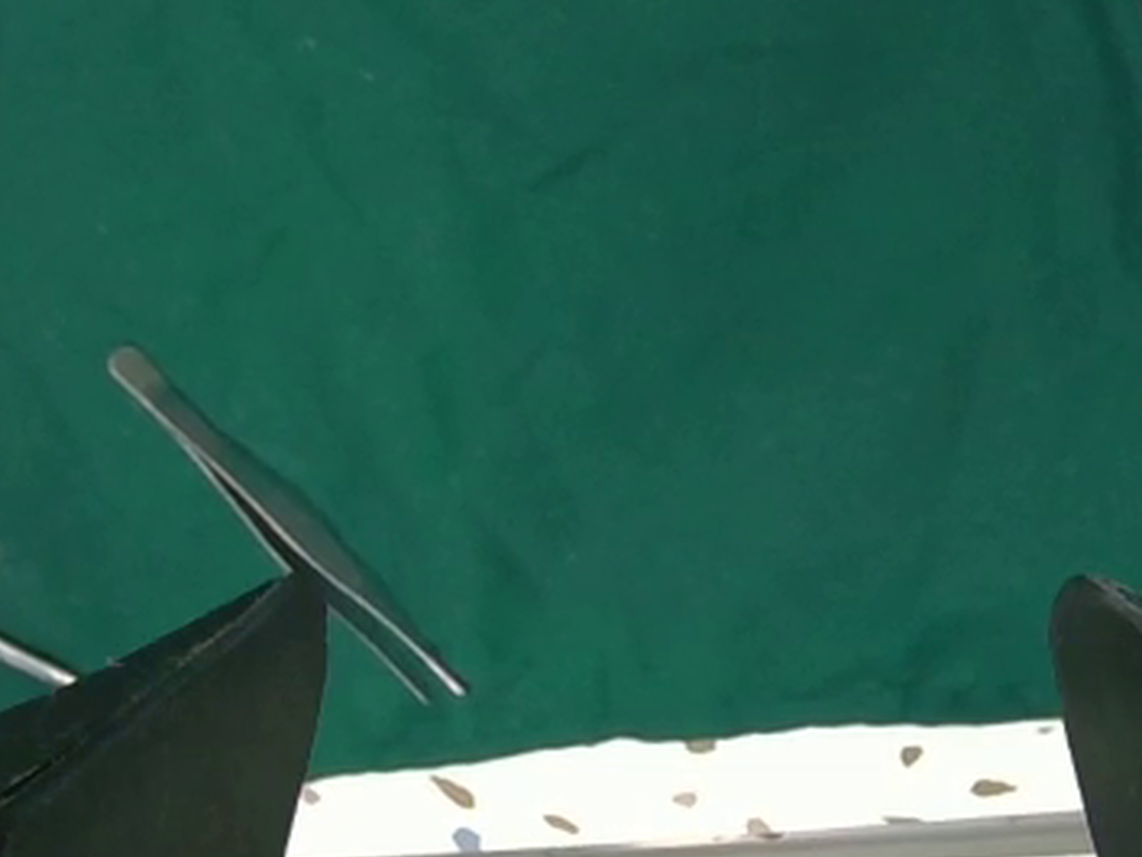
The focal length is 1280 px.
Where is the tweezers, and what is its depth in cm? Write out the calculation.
Location: (273, 509)
Edge pixels: (113, 352), (458, 697)
Apparent span = √((458 − 113)² + (697 − 352)²) = 488 px
Physical span ≈ 14.2 cm
Depth = focal length × physical span / apparent span = 1280 × 14.2 / 488 = 37.2 cm
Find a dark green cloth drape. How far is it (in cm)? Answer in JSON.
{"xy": [596, 98], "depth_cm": 27.1}
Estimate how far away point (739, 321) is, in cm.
29.3
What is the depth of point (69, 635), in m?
0.435
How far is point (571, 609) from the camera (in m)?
0.361
